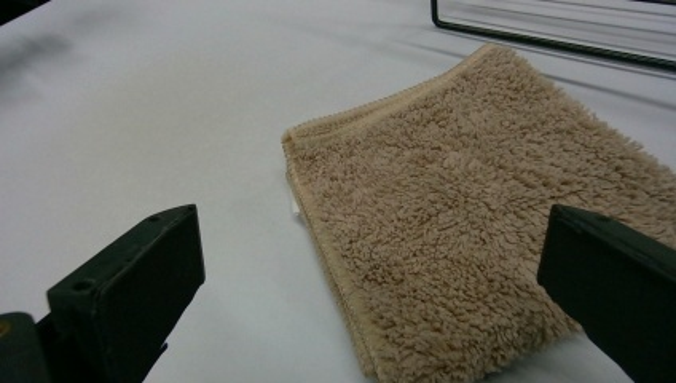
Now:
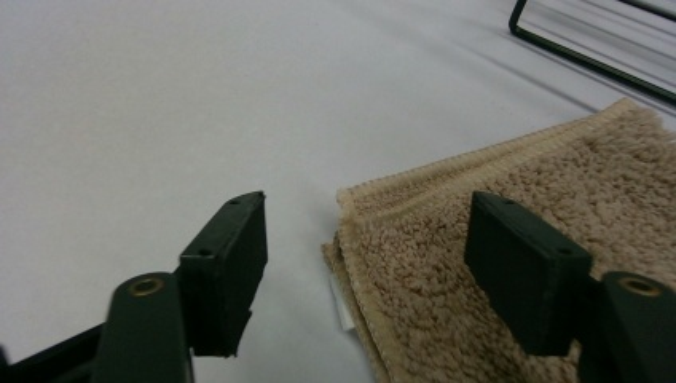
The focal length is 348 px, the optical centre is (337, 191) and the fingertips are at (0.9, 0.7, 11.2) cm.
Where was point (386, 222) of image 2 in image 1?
[318, 143]
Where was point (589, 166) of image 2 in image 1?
[464, 91]
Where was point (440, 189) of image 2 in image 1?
[359, 122]
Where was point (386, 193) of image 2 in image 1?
[319, 127]
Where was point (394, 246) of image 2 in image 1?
[324, 158]
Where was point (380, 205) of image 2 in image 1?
[314, 133]
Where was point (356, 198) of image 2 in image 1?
[297, 131]
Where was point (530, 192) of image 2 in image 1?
[419, 113]
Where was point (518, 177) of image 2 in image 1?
[412, 106]
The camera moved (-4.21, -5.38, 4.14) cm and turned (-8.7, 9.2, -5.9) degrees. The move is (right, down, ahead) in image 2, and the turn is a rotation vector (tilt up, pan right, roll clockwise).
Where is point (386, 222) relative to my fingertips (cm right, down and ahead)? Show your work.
Same point in image 1: (318, 143)
Lens distortion: small
With the camera's turn undone = (318, 143) rotated by (8.7, -9.2, 5.9) degrees = (268, 81)
Shift in y = 81 - 222 = -141 px
Pixels from centre = 81 - 191 = -110 px
Depth = (focal length * move down - pixels from centre * move ahead) / shift = (348 * (-5.38) - (-110) * 4.14) / (-141) = (-1872.24 - (-455.4)) / (-141) = -1416.84 / (-141) = 10.0 cm
Right of the camera = (x - centre x) * depth / focal length = (386 - 337) * 10.0 / 348 = 1.4 cm
Down from the camera = (y - centre y) * depth / focal length = (222 - 191) * 10.0 / 348 = 0.9 cm
From the fingertips = (right, down, depth) - fingertips = (1.4, 0.9, 10.0) - (0.9, 0.7, 11.2) = (0.5, 0.2, -1.2) cm
Is that point where the fingertips would close? yes
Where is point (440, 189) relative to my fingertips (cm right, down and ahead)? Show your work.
Same point in image 1: (359, 122)
Lens distortion: small
With the camera's turn undone = (359, 122) rotated by (8.7, -9.2, 5.9) degrees = (313, 65)
Shift in x = 313 - 440 = -127 px
Pixels from centre = 313 - 337 = -24 px
Depth = (focal length * move right - pixels from centre * move ahead) / shift = (348 * (-4.21) - (-24) * 4.14) / (-127) = (-1465.08 - (-99.36)) / (-127) = -1365.72 / (-127) = 10.8 cm
Right of the camera = (x - centre x) * depth / focal length = (440 - 337) * 10.8 / 348 = 3.2 cm
Down from the camera = (y - centre y) * depth / focal length = (189 - 191) * 10.8 / 348 = -0.1 cm
From the fingertips = (right, down, depth) - fingertips = (3.2, -0.1, 10.8) - (0.9, 0.7, 11.2) = (2.3, -0.8, -0.4) cm
Is that point where the fingertips would close? maybe
